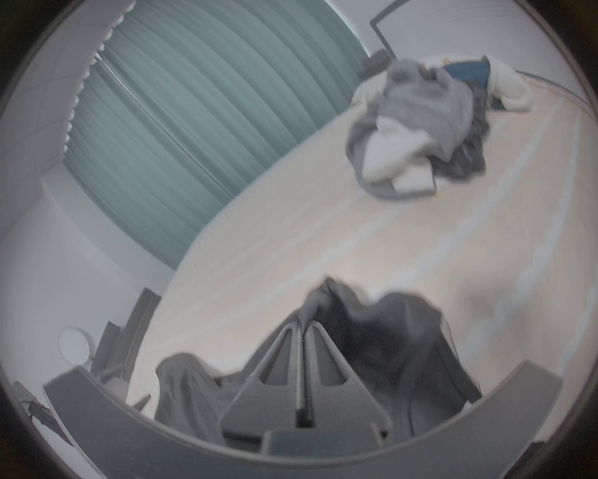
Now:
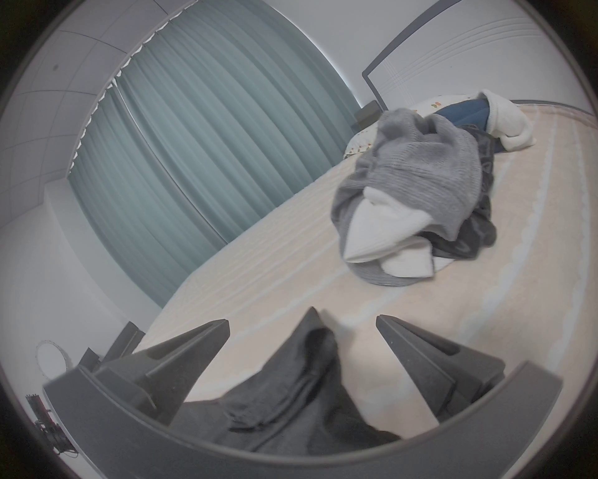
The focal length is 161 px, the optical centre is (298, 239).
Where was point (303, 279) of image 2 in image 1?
[322, 206]
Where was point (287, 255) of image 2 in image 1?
[303, 191]
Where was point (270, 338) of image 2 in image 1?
[297, 253]
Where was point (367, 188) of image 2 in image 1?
[380, 117]
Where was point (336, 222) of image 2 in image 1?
[350, 155]
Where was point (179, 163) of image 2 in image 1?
[178, 123]
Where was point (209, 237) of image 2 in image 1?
[215, 193]
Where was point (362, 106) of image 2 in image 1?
[369, 54]
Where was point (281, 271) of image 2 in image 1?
[299, 204]
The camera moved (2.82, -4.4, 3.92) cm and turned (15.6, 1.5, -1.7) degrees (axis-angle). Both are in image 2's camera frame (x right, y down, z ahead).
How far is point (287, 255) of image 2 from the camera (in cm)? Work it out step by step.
Match in image 1: (303, 191)
Lens distortion: small
Without the rotation = (303, 191) rotated by (-15.6, -1.5, 1.7) degrees = (299, 236)
Shift in y = 236 - 255 = -19 px
Pixels from centre = 236 - 239 = -3 px
Depth = (focal length * move down - pixels from centre * move ahead) / shift = (161 * (-4.4) - (-3) * 3.92) / (-19) = (-708.4 - (-11.76)) / (-19) = -696.64 / (-19) = 36.7 cm
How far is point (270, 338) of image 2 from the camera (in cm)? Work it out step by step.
Match in image 1: (297, 253)
Lens distortion: too large to triangulate
Estimated depth ~ 19.4 cm
